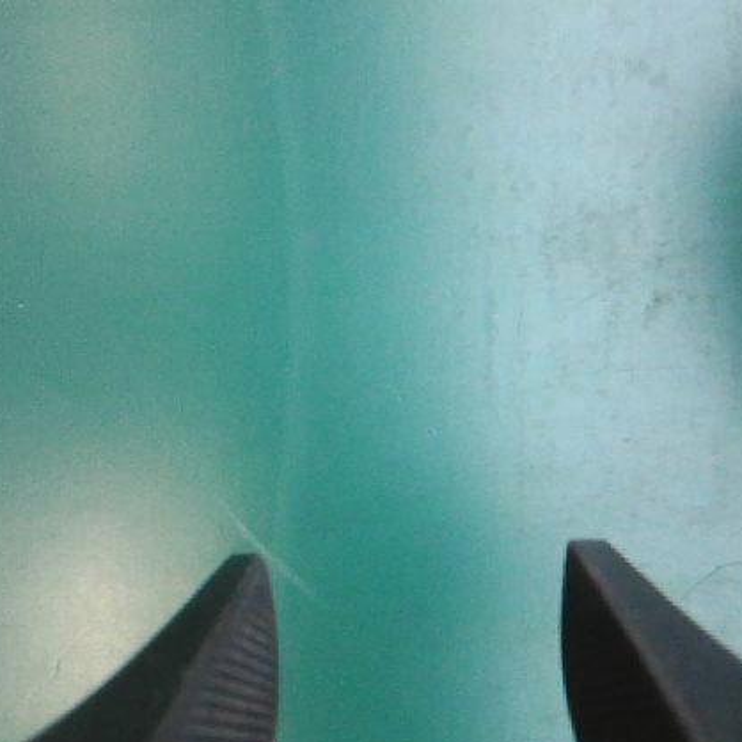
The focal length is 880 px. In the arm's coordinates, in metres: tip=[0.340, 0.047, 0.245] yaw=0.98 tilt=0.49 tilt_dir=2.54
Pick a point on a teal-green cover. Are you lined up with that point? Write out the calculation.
Teal-green cover: at (432, 265)
Spot straight below the gripper: (410, 545)
Error right in the picture ≈ 0.010 m
Error up in the picture ≈ 0.096 m
Picture right, in the arm's axes = (cos(yaw), sin(yaw)) = (cos(0.98), sin(0.98)) = (0.557, 0.830)
Picture up, in the arm's axes = (-sin(yaw), cos(yaw)) = (-0.830, 0.557)
Move = error right × picture right + error up × picture up = 0.010 × (0.557, 0.830) + 0.096 × (-0.830, 0.557) = (-0.074, 0.062) m
Target = tip + move = (0.340, 0.047) + (-0.074, 0.062) = (0.266, 0.109) m
Length of the move = √((-0.074)² + 0.062²) = 0.097 m
Lined up (within 0.02 m)? 0.097 ≥ 0.02, so no
